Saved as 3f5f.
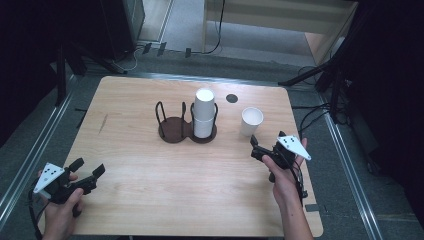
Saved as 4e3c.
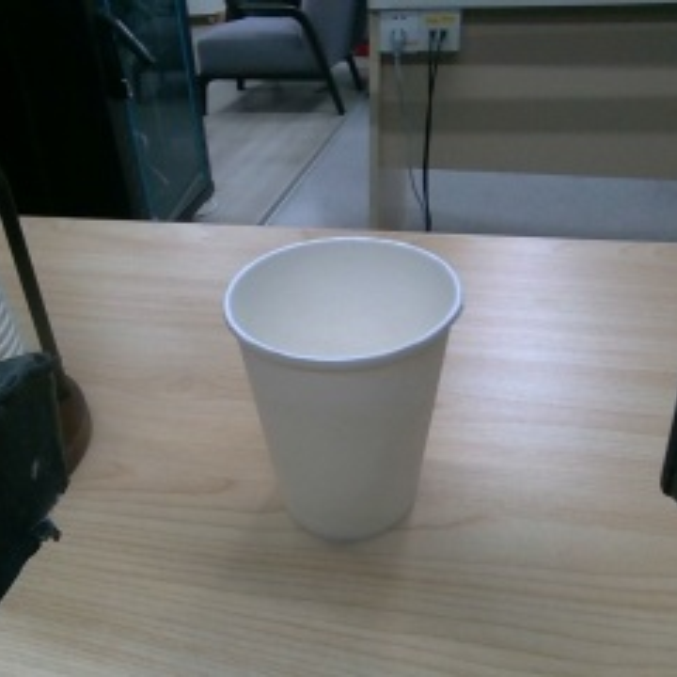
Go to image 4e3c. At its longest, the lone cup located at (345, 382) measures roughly 4.2 inches.
